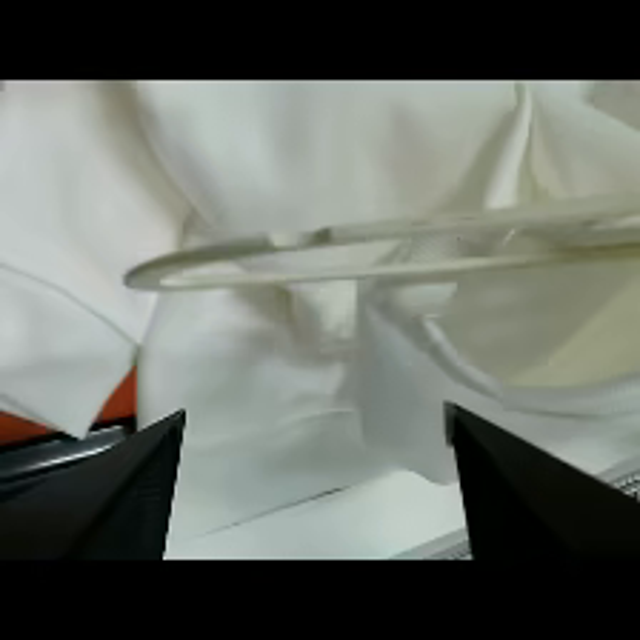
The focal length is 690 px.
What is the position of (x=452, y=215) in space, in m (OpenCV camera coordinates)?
(0.087, -0.064, 0.385)

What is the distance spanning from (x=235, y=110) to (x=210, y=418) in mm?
155

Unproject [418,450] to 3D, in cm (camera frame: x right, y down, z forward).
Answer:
(7.2, 7.2, 40.9)

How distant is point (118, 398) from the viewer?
335mm

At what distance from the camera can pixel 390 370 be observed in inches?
14.94

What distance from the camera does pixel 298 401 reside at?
38.2 centimetres

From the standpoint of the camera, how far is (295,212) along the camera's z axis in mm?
353

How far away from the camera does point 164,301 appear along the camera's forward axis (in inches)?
13.15

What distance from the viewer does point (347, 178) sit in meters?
0.36

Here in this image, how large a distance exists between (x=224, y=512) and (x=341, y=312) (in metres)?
0.13

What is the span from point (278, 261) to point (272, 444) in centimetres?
10.4

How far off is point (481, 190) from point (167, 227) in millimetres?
179

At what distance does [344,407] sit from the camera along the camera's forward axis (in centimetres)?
39.4

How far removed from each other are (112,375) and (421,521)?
236 mm

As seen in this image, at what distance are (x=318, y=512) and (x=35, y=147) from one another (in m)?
0.26

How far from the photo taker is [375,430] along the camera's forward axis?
40.3 centimetres

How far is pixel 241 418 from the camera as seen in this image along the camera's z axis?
369mm

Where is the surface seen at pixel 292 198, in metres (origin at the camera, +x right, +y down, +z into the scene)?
(-0.003, -0.067, 0.351)
